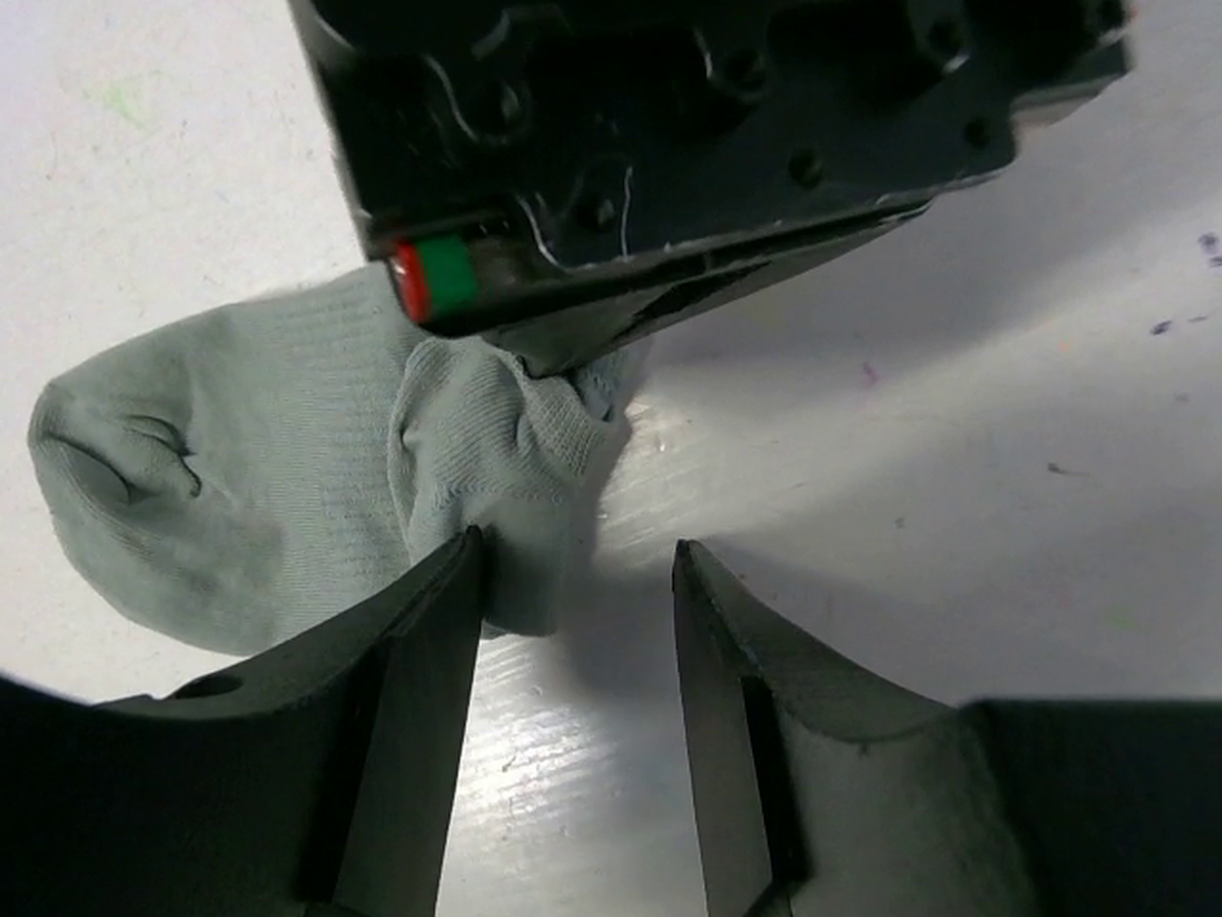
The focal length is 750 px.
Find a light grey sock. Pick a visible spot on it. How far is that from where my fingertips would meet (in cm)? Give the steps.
Where the fingertips would meet: pixel (578, 552), depth: about 14.9 cm
Light grey sock: pixel (230, 478), depth: about 16.8 cm
Ahead = object depth - fingertip depth = 16.8 - 14.9 = 1.9 cm
Right of the fingertips: about -8.0 cm
Down from the fingertips: about -1.4 cm
Distance = sqrt(ahead^2 + right^2 + down^2) = sqrt(1.9^2 + (-8.0)^2 + (-1.4)^2) = 8.3 cm
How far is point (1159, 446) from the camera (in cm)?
13.6
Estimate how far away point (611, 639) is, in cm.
16.0
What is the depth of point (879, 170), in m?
0.067
